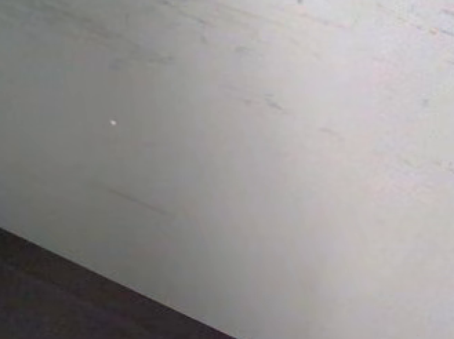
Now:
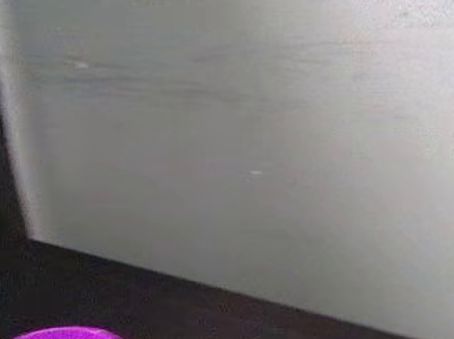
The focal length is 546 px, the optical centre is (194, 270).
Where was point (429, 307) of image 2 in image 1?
[258, 299]
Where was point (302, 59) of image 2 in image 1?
[187, 14]
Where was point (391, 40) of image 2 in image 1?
[280, 22]
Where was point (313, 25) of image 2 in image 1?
out of view
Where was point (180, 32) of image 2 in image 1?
out of view
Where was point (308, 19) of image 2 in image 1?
out of view
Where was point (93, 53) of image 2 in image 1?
out of view
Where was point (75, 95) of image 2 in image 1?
out of view
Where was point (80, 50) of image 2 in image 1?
out of view
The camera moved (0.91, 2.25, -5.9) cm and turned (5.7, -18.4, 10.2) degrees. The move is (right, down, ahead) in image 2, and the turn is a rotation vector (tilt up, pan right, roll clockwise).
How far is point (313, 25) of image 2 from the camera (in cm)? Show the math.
Match in image 1: out of view, so can't triangulate
Estimated depth ~ 67.4 cm
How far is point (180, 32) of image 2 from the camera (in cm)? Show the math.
Match in image 1: out of view, so can't triangulate
Estimated depth ~ 77.3 cm
